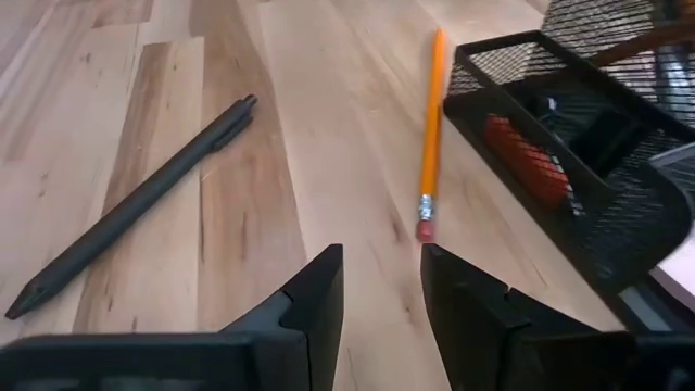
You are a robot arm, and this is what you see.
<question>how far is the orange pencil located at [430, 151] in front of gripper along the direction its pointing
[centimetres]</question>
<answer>7.9 centimetres.</answer>
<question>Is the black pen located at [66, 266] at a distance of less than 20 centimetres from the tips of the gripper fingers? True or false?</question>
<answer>True.</answer>
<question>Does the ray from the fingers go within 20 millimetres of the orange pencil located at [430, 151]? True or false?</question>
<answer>False.</answer>
